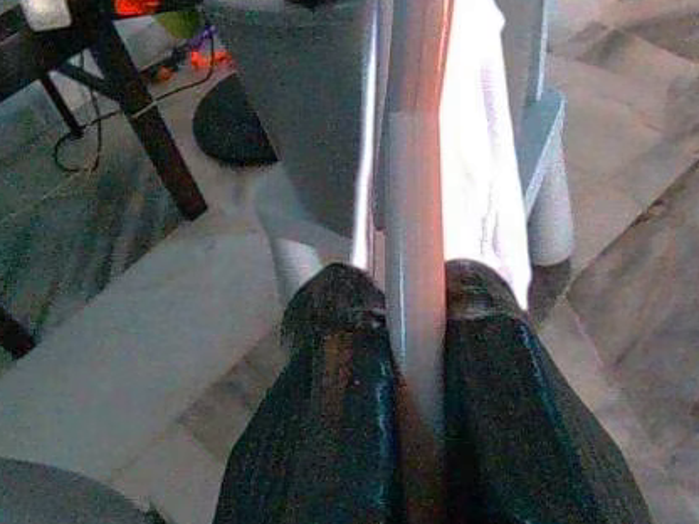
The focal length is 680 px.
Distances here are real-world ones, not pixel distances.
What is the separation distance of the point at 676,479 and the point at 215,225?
76.1 cm

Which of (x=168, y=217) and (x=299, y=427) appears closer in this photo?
(x=299, y=427)

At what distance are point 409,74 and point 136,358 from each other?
38.67 inches

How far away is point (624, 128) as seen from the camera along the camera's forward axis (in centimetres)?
111.1

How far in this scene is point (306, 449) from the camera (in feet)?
0.20

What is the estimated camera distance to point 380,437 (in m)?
0.06

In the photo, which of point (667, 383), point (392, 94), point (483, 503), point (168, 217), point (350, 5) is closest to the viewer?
point (483, 503)

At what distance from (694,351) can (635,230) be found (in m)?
0.20

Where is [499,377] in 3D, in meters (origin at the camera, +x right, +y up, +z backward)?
(0.015, -0.011, -0.068)

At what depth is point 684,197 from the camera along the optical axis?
1.01 meters

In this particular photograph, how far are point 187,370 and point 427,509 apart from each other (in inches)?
37.09

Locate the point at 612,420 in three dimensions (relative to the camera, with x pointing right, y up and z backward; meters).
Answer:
(0.321, -0.194, -0.831)

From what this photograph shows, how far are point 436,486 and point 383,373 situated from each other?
0.01 m

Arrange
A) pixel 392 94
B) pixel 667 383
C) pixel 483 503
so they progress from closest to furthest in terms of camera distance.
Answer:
pixel 483 503 < pixel 392 94 < pixel 667 383

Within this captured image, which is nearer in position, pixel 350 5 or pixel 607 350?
pixel 350 5

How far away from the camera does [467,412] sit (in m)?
0.07

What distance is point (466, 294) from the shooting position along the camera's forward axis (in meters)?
0.08

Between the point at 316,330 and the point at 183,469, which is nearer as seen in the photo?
the point at 316,330

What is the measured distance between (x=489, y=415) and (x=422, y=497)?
0.01m

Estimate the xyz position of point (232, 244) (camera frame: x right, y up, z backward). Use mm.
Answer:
(-190, 29, -1101)

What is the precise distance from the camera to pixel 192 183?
1.11 m

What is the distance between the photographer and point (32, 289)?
112.4cm

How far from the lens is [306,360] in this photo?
71 mm
